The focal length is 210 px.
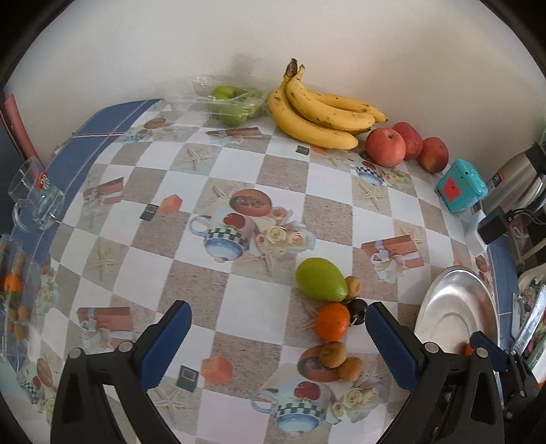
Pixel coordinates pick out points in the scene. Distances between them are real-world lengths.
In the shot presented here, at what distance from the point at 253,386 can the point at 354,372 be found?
0.313 feet

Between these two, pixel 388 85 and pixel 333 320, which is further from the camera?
pixel 388 85

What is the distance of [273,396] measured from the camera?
0.522ft

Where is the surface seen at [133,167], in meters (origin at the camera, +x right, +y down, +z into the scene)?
(-0.226, -0.115, 0.260)

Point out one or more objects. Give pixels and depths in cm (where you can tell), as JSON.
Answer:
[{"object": "black adapter", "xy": [493, 225]}, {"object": "dark plum", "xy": [357, 309], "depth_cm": 18.6}, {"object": "green mango", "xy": [320, 279], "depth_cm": 18.7}, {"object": "clear tray", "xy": [235, 102]}, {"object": "teal box", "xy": [462, 185]}, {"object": "steel flask", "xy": [518, 177]}]

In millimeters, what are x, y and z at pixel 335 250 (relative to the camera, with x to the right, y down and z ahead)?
(69, 11, 238)

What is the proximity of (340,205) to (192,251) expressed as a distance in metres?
0.192

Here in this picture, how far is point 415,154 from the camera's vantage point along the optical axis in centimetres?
32.5

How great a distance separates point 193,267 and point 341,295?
0.502ft

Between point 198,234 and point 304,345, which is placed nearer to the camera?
point 304,345

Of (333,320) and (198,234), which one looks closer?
(333,320)

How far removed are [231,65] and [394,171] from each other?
1.292 ft

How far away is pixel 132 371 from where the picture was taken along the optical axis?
4.9 centimetres

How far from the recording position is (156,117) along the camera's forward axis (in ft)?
1.096

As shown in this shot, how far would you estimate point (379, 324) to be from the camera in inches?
3.53

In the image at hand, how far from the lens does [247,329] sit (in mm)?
189

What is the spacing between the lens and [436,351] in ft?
0.190

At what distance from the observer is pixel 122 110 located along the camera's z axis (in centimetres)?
36.0
